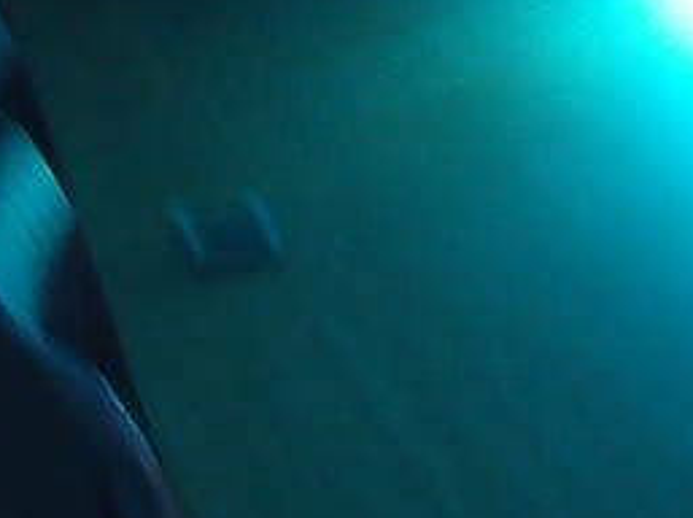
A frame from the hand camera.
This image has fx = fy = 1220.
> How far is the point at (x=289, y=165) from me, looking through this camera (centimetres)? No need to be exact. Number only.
136
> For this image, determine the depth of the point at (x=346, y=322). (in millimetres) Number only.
1043
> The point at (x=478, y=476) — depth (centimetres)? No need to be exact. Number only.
82
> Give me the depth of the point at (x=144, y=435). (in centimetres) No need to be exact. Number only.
93
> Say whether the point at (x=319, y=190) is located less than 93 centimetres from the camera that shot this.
Nope
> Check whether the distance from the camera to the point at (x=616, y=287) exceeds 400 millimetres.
Yep
